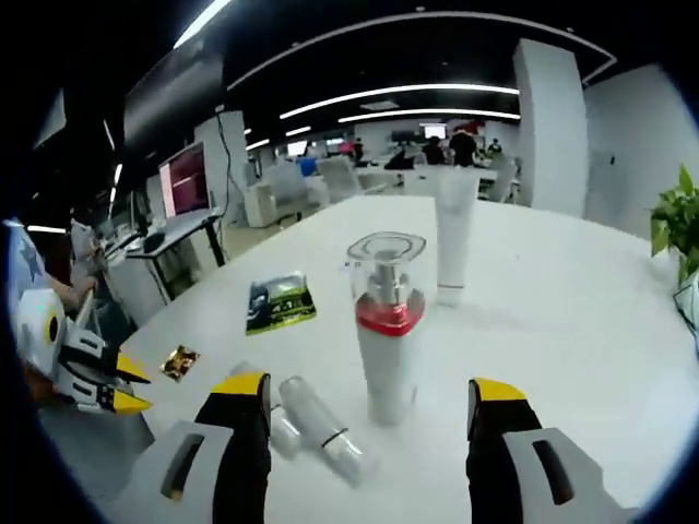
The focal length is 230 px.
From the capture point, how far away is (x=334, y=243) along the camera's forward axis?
0.582m

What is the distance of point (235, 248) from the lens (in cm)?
282.9

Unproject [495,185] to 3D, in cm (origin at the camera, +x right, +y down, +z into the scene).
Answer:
(118.7, -79.7, 173.8)

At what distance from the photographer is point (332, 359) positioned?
0.863ft

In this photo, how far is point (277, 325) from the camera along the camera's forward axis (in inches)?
12.69

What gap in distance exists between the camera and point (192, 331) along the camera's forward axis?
31.9 cm

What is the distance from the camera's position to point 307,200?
8.672 feet

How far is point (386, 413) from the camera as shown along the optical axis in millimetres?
177

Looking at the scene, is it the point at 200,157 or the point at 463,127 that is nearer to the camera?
the point at 200,157

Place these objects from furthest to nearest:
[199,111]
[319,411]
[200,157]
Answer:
[200,157]
[199,111]
[319,411]

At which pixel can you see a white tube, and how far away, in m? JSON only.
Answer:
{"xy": [453, 234], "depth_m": 0.273}

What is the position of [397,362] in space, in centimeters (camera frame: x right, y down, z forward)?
(2.1, 5.7, 13.9)

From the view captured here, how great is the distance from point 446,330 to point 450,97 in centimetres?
527.0

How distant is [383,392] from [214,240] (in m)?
0.857

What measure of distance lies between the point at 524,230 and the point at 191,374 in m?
0.849

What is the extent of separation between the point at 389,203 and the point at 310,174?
7.036 ft

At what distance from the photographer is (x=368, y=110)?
4263 millimetres

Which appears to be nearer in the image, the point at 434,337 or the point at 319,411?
the point at 319,411
